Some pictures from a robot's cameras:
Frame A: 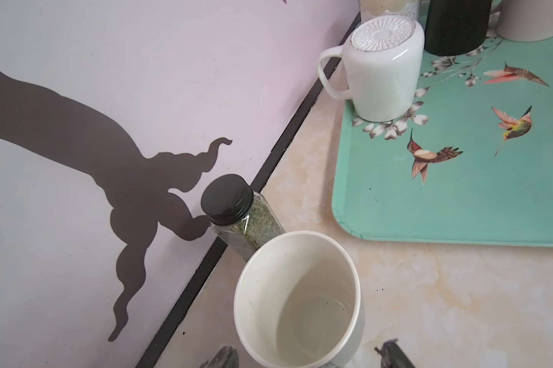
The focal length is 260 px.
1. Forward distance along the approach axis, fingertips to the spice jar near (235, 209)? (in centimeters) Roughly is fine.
13 cm
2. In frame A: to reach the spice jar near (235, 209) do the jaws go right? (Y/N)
N
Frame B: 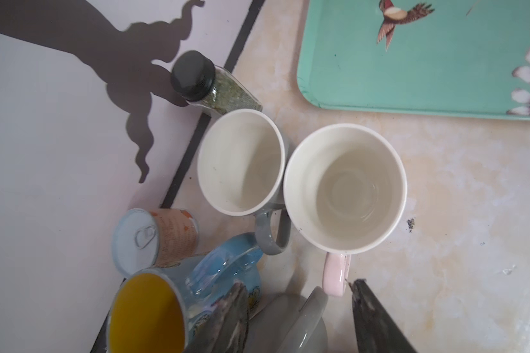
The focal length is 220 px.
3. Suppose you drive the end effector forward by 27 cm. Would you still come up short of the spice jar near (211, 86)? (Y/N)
N
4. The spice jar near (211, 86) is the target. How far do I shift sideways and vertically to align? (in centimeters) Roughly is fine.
8 cm left, then 6 cm up
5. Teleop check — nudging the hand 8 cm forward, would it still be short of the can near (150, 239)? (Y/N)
Y
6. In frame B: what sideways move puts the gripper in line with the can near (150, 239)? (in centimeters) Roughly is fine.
16 cm left
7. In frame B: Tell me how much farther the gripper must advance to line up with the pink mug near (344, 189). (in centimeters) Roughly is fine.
15 cm
